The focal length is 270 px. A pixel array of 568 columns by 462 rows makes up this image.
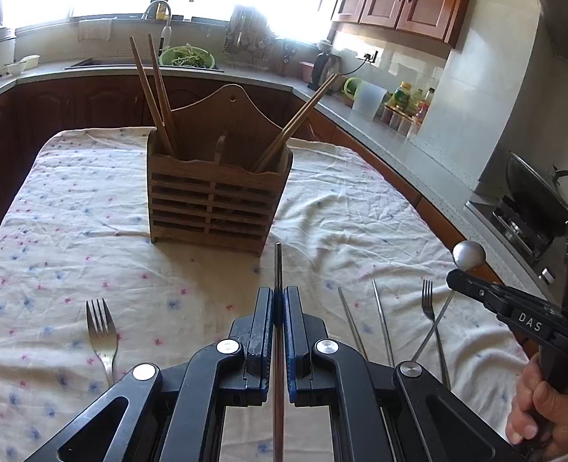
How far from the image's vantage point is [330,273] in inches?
14.07

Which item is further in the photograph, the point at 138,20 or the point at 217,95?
the point at 138,20

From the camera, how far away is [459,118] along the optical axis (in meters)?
0.784

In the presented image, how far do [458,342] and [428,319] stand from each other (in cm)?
6.2

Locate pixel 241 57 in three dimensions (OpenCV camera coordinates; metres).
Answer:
(-0.246, -1.048, 1.388)

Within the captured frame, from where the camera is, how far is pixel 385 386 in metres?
0.058

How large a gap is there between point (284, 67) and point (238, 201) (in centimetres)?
155.9

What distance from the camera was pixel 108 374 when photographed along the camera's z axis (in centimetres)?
17.2

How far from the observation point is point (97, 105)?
93.9cm

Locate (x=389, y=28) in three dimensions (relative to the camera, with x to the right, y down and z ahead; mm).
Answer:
(521, -963, 966)

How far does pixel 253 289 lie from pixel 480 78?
40.09 inches

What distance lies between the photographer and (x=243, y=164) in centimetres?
31.9

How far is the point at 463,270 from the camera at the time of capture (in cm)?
20.7

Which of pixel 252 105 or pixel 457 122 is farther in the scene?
pixel 457 122

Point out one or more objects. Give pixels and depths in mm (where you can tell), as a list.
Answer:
- wooden utensil holder [218,196]: 282 mm
- thin metal chopstick [278,262]

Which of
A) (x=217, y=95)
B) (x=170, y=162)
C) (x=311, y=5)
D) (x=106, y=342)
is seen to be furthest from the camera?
(x=311, y=5)

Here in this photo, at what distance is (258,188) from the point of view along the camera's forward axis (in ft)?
0.918

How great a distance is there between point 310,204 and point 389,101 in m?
1.128
